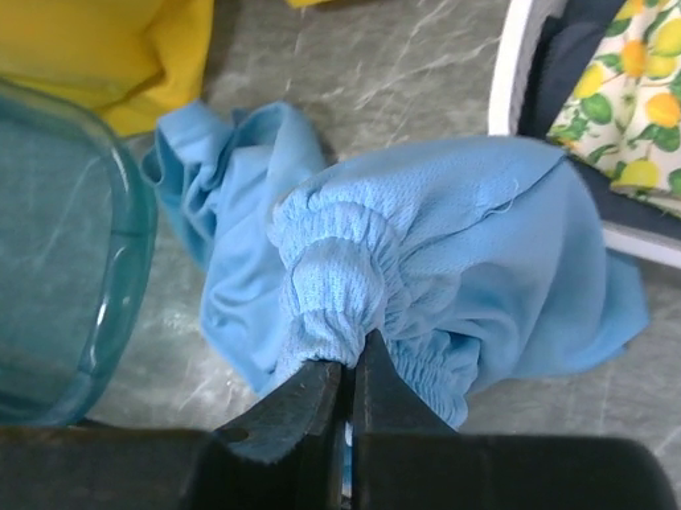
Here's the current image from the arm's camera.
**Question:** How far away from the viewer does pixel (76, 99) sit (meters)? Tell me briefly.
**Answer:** Around 0.418 metres.

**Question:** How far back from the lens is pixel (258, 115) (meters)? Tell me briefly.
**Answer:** Approximately 0.395 metres.

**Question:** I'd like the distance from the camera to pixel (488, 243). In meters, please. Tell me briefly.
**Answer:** The camera is 0.165 metres from pixel (488, 243).

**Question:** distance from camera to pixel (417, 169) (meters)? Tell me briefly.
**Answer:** 0.154 metres from the camera.

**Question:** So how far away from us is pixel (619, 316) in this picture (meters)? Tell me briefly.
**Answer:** Roughly 0.323 metres.

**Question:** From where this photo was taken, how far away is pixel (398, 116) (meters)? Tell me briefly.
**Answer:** Around 0.400 metres.

